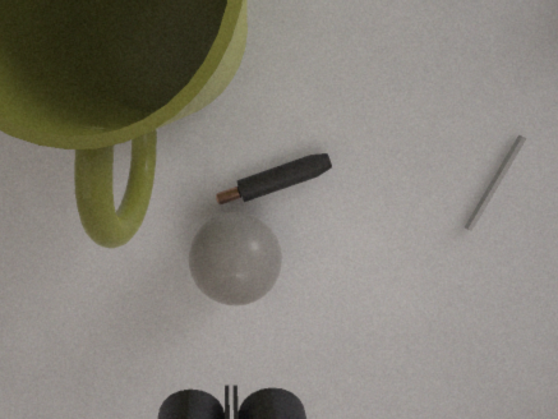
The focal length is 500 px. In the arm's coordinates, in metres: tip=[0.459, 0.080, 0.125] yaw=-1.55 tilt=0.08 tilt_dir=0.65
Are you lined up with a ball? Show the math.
Ball: pixel (235, 258)
Going straight down, the gripper lands at: (239, 267)
Gap right in the picture ~ -0.002 m
Gap up in the picture ~ 0.003 m
Picture right, in the arm's axes = (cos(yaw), sin(yaw)) = (cos(-1.55), sin(-1.55)) = (0.021, -1.000)
Picture up, in the arm's axes = (-sin(yaw), cos(yaw)) = (1.000, 0.021)
Move = gap right * picture right + gap up * picture up = -0.002 * (0.021, -1.000) + 0.003 * (1.000, 0.021) = (0.003, 0.002) m
New position = tip + move = (0.459, 0.080) + (0.003, 0.002) = (0.462, 0.082) m
Distance to move = sqrt(0.003**2 + 0.002**2) = 0.004 m
Lined up (within 0.02 m)? 0.004 < 0.02, so yes
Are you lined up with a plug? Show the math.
Plug: pixel (277, 178)
Going straight down, the gripper lands at: (239, 267)
Gap right in the picture ~ 0.016 m
Gap up in the picture ~ 0.029 m
Picture right, in the arm's axes = (cos(yaw), sin(yaw)) = (cos(-1.55), sin(-1.55)) = (0.021, -1.000)
Picture up, in the arm's axes = (-sin(yaw), cos(yaw)) = (1.000, 0.021)
Move = gap right * picture right + gap up * picture up = 0.016 * (0.021, -1.000) + 0.029 * (1.000, 0.021) = (0.029, -0.015) m
New position = tip + move = (0.459, 0.080) + (0.029, -0.015) = (0.488, 0.065) m
Distance to move = sqrt(0.029**2 + (-0.015)**2) = 0.033 m
Lined up (within 0.02 m)? 0.033 >= 0.02, so no
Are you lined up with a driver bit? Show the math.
Driver bit: pixel (496, 182)
Going straight down, the gripper lands at: (239, 267)
Gap right in the picture ~ 0.110 m
Gap up in the picture ~ 0.024 m
Picture right, in the arm's axes = (cos(yaw), sin(yaw)) = (cos(-1.55), sin(-1.55)) = (0.021, -1.000)
Picture up, in the arm's axes = (-sin(yaw), cos(yaw)) = (1.000, 0.021)
Move = gap right * picture right + gap up * picture up = 0.110 * (0.021, -1.000) + 0.024 * (1.000, 0.021) = (0.026, -0.109) m
New position = tip + move = (0.459, 0.080) + (0.026, -0.109) = (0.485, -0.029) m
Distance to move = sqrt(0.026**2 + (-0.109)**2) = 0.112 m
Lined up (within 0.02 m)? 0.112 >= 0.02, so no
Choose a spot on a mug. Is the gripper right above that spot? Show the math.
Mug: pixel (83, 78)
Going straight down, the gripper lands at: (239, 267)
Gap right in the picture ~ -0.062 m
Gap up in the picture ~ 0.071 m
Picture right, in the arm's axes = (cos(yaw), sin(yaw)) = (cos(-1.55), sin(-1.55)) = (0.021, -1.000)
Picture up, in the arm's axes = (-sin(yaw), cos(yaw)) = (1.000, 0.021)
Move = gap right * picture right + gap up * picture up = -0.062 * (0.021, -1.000) + 0.071 * (1.000, 0.021) = (0.070, 0.063) m
New position = tip + move = (0.459, 0.080) + (0.070, 0.063) = (0.529, 0.143) m
Distance to move = sqrt(0.070**2 + 0.063**2) = 0.094 m
Lined up (within 0.02 m)? 0.094 >= 0.02, so no
